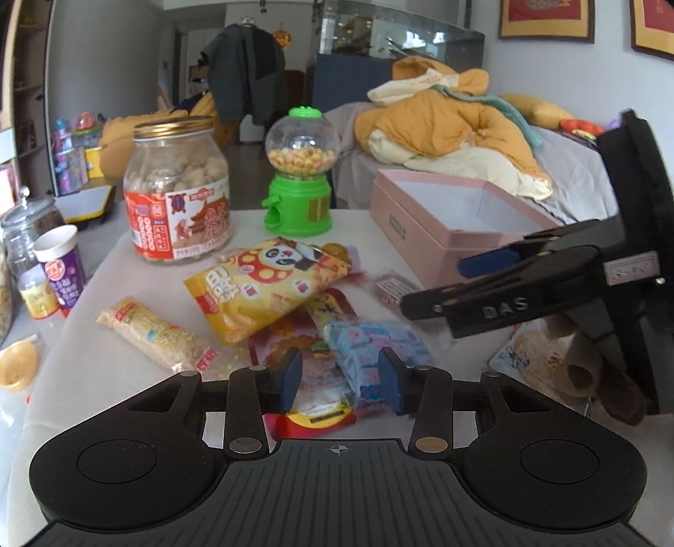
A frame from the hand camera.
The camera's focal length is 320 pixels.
(1) Please report the distance between the lens and the rice cracker at pixel (535, 354). (Unit: centimeters)
Solution: 23.0
(2) Please report the distance between the lens and point (213, 66). (Unit: centimeters)
Solution: 102.1
(3) Please report the distance between the lens and point (369, 334). (Unit: centimeters)
Solution: 19.7
(4) Please report the distance between the lens and point (354, 88). (Unit: centimeters)
Solution: 137.3
